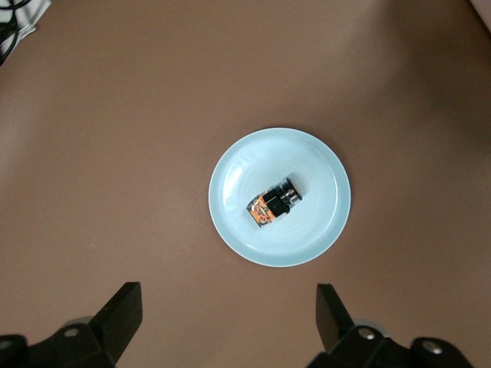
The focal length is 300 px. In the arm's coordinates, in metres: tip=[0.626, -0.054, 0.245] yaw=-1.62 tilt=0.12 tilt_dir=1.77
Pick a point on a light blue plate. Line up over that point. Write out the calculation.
Light blue plate: at (266, 156)
Spot straight below the gripper: (260, 215)
Error right in the picture: about 0.007 m
Error up in the picture: about 0.074 m
Picture right, in the arm's axes = (cos(yaw), sin(yaw)) = (cos(-1.62), sin(-1.62)) = (-0.049, -0.999)
Picture up, in the arm's axes = (-sin(yaw), cos(yaw)) = (0.999, -0.049)
Move = error right * picture right + error up * picture up = 0.007 * (-0.049, -0.999) + 0.074 * (0.999, -0.049) = (0.074, -0.011) m
Target = tip + move = (0.626, -0.054) + (0.074, -0.011) = (0.700, -0.065) m
Distance to move = sqrt(0.074^2 + (-0.011)^2) = 0.075 m
Already lined up (within 0.02 m)? 0.075 >= 0.02, so no
